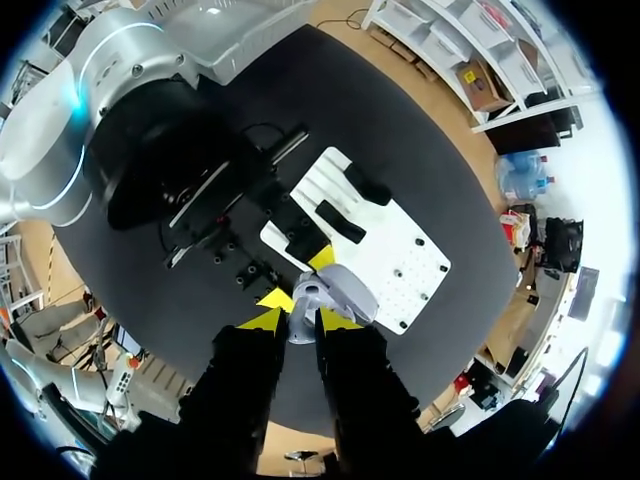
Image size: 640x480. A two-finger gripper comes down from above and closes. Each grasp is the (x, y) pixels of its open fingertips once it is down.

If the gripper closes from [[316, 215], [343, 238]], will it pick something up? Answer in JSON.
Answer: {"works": false, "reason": "too_narrow"}

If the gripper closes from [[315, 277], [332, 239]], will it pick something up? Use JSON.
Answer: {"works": false, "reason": "misses"}

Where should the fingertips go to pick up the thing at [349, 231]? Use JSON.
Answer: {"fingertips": [[325, 233], [345, 208]]}

